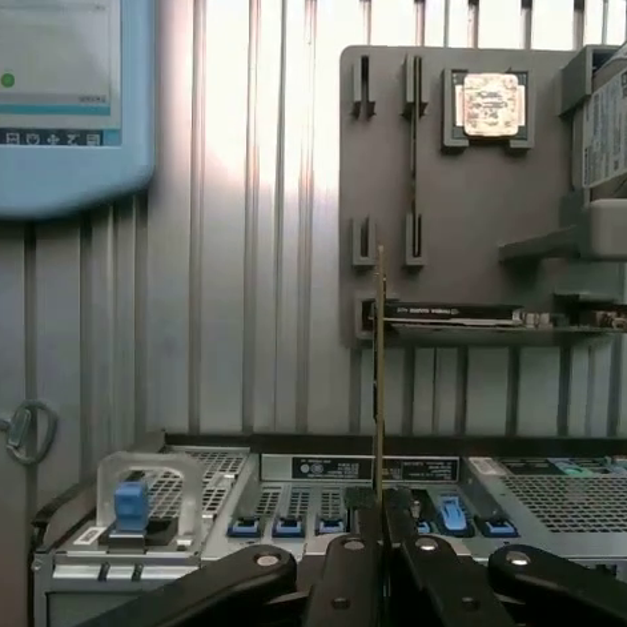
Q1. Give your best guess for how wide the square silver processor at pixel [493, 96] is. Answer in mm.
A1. 47

